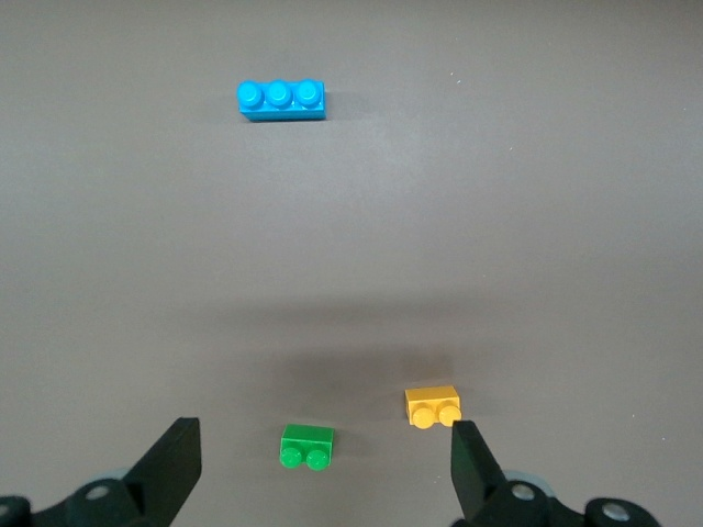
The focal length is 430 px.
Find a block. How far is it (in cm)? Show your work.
Position in the image: (279, 99)
Endpoints: (237, 99), (324, 99)
Size in pixels = 324 - 237 = 87 px
Physical size ≈ 9.5 cm
Depth = focal length × physical size / size in pixels = 430 × 9.5 / 87 = 47.0 cm
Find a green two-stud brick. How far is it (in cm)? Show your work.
Position in the image: (305, 444)
Endpoints: (281, 445), (331, 449)
Size in pixels = √((331 - 281)² + (449 - 445)²) = 50 px
Physical size ≈ 6.0 cm
Depth = focal length × physical size / size in pixels = 430 × 6.0 / 50 = 51.6 cm
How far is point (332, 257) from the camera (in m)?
0.53
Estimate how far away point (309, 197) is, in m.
0.52
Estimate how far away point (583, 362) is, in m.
0.55
